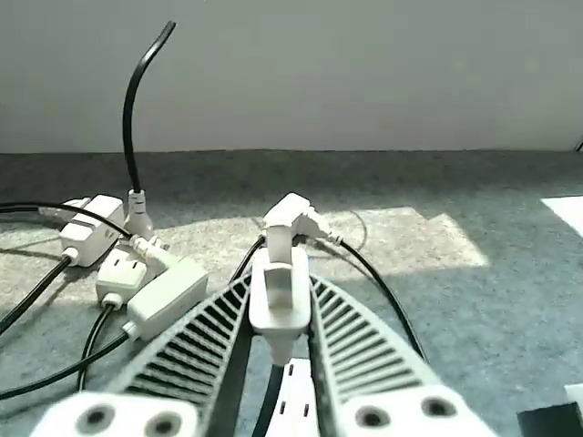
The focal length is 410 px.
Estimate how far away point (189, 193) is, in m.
0.38
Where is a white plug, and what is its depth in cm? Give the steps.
Pixel: (178, 289)
Endpoints: (126, 331), (203, 268)
Apparent span = √((203 − 126)² + (331 − 268)²) = 99 px
True span ≈ 5.5 cm
Depth = focal length × true span / apparent span = 410 × 5.5 / 99 = 22.8 cm
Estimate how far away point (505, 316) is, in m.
0.31
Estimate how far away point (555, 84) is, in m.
0.53
